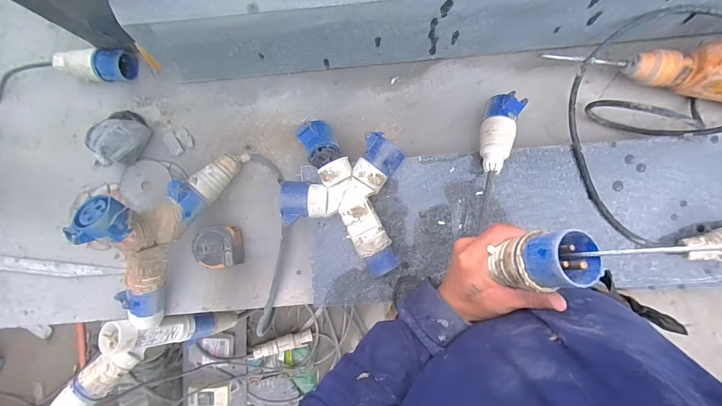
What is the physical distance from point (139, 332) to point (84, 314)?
0.13 m

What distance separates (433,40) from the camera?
1.632 ft

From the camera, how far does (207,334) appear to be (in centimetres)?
67.0

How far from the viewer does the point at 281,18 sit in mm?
437

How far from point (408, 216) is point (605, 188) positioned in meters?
0.29

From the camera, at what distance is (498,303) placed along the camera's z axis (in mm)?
326

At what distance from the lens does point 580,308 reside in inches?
12.60

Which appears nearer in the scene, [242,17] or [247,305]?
[242,17]

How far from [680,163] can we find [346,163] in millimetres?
487

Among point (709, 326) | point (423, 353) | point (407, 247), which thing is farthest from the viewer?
point (709, 326)

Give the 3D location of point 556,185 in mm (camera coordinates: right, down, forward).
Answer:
(291, -25, 513)

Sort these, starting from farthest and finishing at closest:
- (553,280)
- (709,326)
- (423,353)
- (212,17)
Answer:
1. (709,326)
2. (212,17)
3. (423,353)
4. (553,280)

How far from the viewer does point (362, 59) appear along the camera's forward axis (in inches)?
20.70

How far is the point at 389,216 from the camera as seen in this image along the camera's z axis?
1.726ft

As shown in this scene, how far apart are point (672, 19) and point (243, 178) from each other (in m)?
0.67

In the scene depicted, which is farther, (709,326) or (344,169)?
(709,326)

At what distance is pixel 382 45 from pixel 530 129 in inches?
10.61

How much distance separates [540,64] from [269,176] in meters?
0.47

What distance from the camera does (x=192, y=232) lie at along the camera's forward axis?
1.719 feet

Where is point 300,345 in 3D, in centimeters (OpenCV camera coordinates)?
(-22.0, 52.0, 126.0)

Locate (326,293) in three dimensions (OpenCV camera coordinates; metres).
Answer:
(-0.053, 0.139, 0.532)

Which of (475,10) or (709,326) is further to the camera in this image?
(709,326)

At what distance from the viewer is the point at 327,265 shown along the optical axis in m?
0.53
